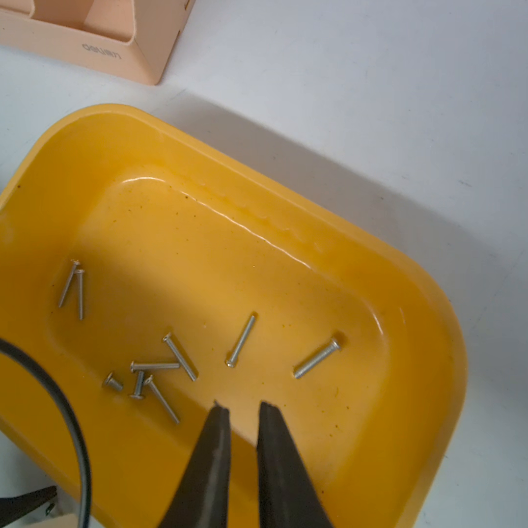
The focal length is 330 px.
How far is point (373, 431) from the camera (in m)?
0.188
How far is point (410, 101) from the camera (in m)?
0.232
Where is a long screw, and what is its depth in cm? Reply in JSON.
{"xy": [331, 347], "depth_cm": 20.2}
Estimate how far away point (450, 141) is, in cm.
22.3
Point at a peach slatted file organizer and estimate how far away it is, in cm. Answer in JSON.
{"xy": [92, 6], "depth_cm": 27.8}
